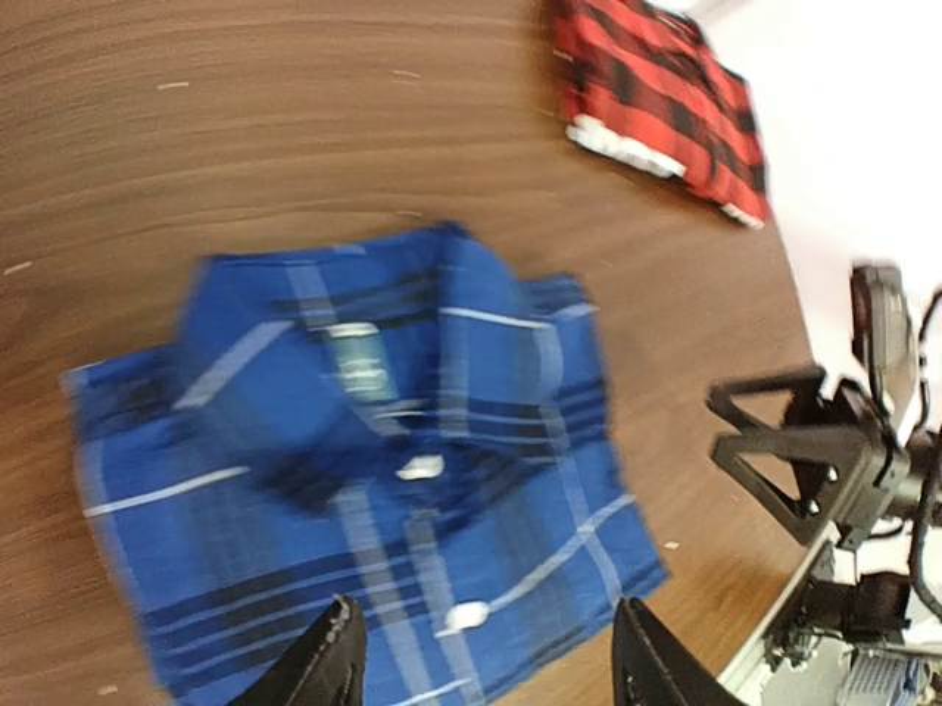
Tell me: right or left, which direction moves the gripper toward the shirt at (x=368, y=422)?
left
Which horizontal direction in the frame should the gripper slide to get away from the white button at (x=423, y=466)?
right
